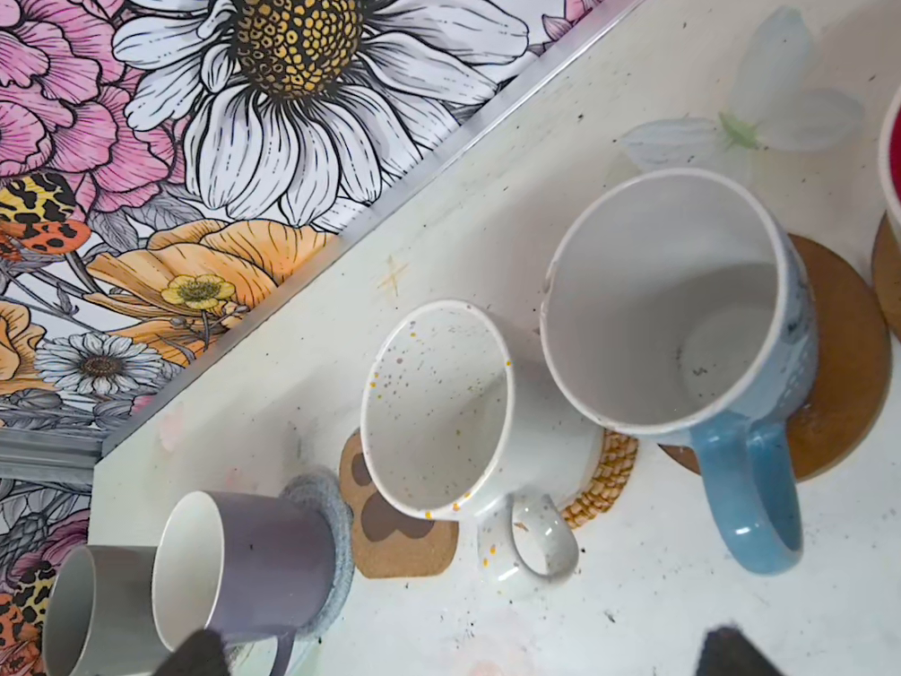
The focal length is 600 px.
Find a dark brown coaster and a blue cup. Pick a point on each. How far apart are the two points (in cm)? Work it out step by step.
Dark brown coaster: at (403, 546), depth ≈ 38.2 cm
Blue cup: at (625, 307), depth ≈ 24.6 cm
Difference in the image plane ≈ 17.3 cm
Depth difference = 38.2 − 24.6 = 13.6 cm
Distance = √(difference in the image plane² + depth difference²) = √(17.3² + 13.6²) = 22.0 cm
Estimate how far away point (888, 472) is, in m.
0.235
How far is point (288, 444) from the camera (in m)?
0.496
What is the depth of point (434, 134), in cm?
48.6
